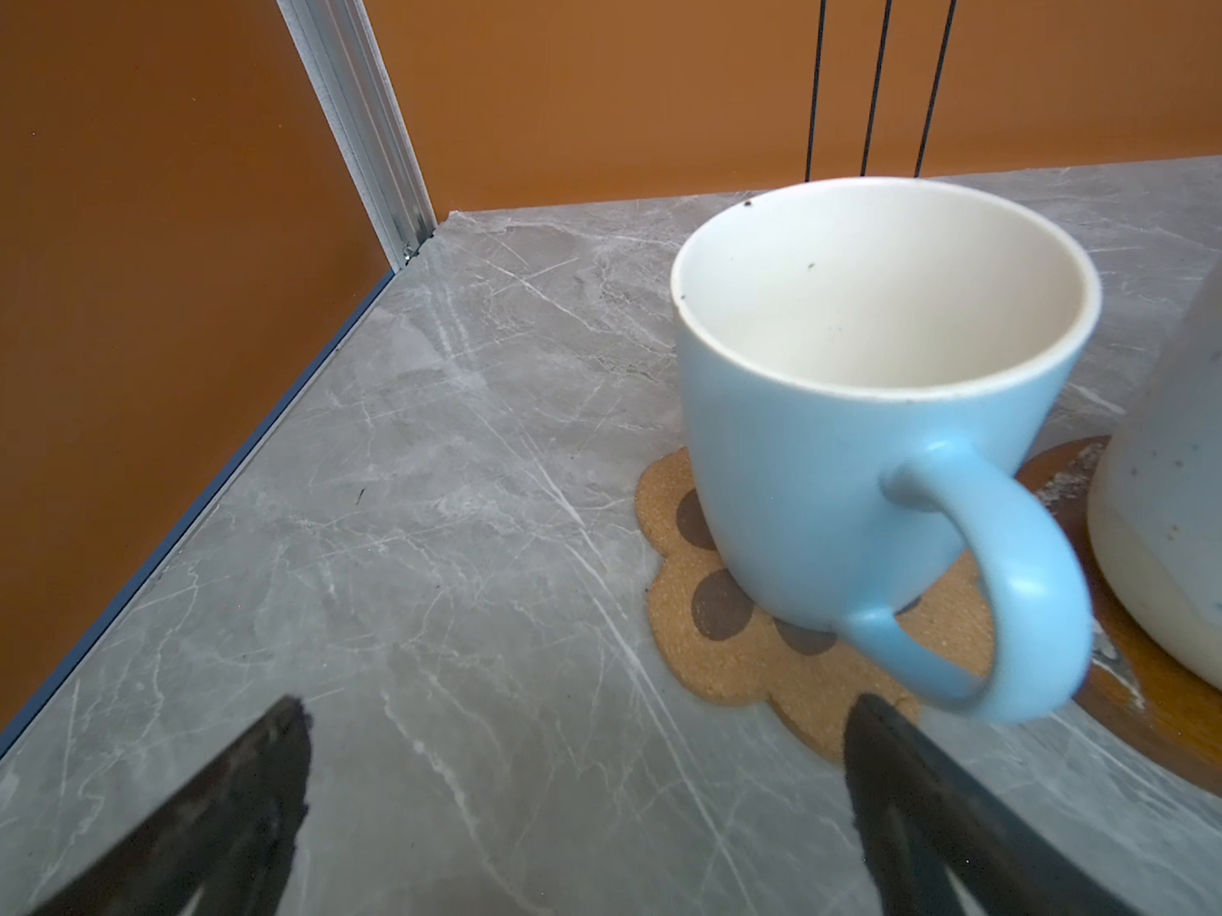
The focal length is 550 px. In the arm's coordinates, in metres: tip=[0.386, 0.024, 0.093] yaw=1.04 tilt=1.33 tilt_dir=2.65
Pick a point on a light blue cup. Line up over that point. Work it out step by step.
Light blue cup: at (886, 311)
Where the gripper would land: (622, 865)
Offset right in the picture ≈ 0.091 m
Offset up in the picture ≈ 0.098 m
Picture right, in the arm's axes = (cos(yaw), sin(yaw)) = (cos(1.04), sin(1.04)) = (0.506, 0.862)
Picture up, in the arm's axes = (-sin(yaw), cos(yaw)) = (-0.862, 0.506)
Move = offset right × picture right + offset up × picture up = 0.091 × (0.506, 0.862) + 0.098 × (-0.862, 0.506) = (-0.038, 0.128) m
New position = tip + move = (0.386, 0.024) + (-0.038, 0.128) = (0.348, 0.152) m
Length of the move = √((-0.038)² + 0.128²) = 0.134 m
Lined up to begin with (within 0.02 m)? 0.134 ≥ 0.02, so no
